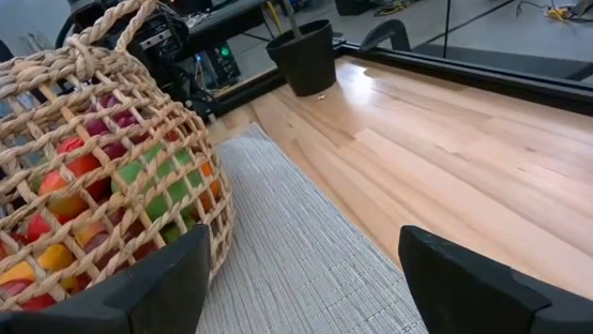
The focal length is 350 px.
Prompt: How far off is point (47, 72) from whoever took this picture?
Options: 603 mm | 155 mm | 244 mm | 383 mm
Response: 244 mm

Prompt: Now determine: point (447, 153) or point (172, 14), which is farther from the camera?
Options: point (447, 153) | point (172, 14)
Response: point (172, 14)

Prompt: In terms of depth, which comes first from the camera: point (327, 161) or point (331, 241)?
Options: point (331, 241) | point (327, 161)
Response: point (331, 241)

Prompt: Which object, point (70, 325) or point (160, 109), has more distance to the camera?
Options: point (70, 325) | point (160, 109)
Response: point (160, 109)

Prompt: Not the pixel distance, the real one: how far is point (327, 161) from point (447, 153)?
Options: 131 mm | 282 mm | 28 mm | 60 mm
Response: 131 mm

